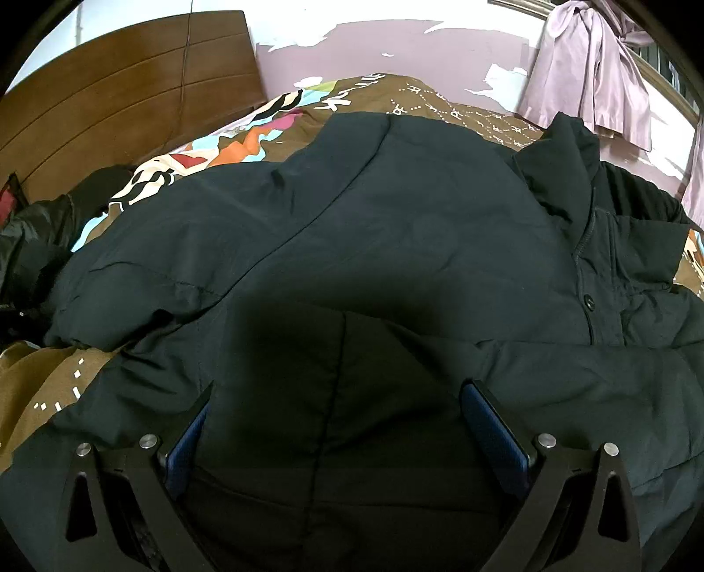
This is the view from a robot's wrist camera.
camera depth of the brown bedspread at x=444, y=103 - 440 millimeters
